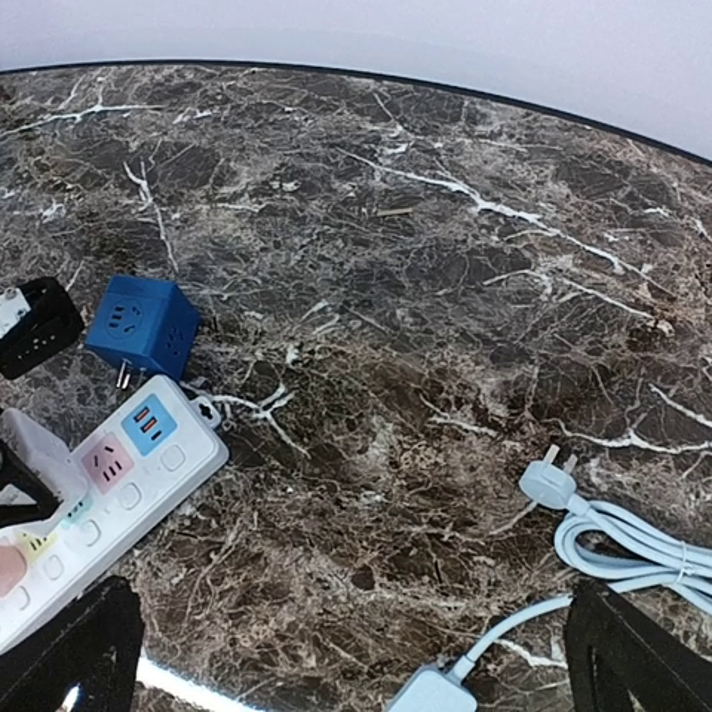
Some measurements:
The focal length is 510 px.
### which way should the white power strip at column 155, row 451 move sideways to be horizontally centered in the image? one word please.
right

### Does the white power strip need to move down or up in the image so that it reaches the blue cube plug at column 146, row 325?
up

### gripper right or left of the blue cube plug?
right

